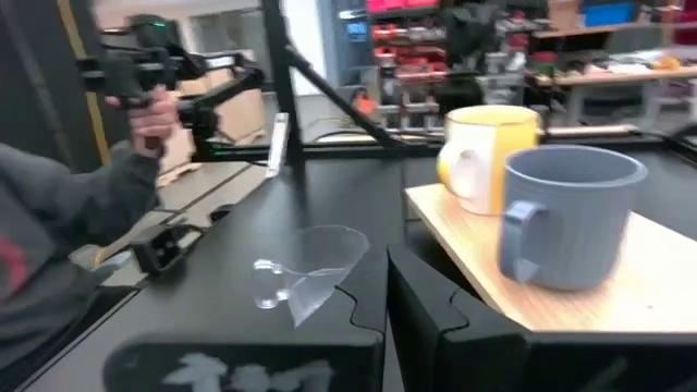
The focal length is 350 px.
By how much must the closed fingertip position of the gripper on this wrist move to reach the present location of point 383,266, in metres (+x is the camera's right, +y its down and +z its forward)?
(-0.002, -0.001, -0.023)

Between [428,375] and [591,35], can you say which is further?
[591,35]

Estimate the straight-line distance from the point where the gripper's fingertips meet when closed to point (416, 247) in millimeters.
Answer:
318

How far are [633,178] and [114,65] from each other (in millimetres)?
582

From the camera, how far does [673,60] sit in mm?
1920

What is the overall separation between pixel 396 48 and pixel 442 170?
205.1 cm

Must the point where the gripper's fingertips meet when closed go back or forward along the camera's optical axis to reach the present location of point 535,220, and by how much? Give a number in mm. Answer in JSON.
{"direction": "forward", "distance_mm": 129}

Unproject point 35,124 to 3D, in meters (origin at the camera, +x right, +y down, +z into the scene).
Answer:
(-1.843, -0.419, 2.015)

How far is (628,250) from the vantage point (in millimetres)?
294

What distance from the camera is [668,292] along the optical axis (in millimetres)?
248

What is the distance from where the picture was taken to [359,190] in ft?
1.96

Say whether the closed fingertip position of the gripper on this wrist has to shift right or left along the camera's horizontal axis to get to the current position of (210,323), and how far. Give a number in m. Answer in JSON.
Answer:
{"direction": "left", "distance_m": 0.146}

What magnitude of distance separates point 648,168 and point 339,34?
178.74 inches

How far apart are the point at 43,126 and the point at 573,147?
2.71 meters

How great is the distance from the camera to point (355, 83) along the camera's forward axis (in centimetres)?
476.8

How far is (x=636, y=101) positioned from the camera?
8.735 ft

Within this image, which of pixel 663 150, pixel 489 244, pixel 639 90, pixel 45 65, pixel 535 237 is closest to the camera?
pixel 535 237

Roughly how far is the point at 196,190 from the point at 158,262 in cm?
292.4

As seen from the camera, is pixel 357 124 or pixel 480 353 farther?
pixel 357 124

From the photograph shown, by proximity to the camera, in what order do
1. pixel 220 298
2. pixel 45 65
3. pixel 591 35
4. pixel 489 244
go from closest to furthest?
pixel 489 244
pixel 220 298
pixel 45 65
pixel 591 35

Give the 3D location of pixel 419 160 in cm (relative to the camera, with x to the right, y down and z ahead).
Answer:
(13.7, -7.1, 69.5)

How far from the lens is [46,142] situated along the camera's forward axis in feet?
6.78

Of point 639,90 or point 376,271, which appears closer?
point 376,271

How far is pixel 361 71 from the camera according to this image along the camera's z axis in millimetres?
4699

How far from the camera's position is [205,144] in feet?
2.78

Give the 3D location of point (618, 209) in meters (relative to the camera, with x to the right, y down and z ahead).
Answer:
(0.169, 0.008, 0.219)

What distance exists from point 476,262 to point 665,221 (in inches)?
11.25
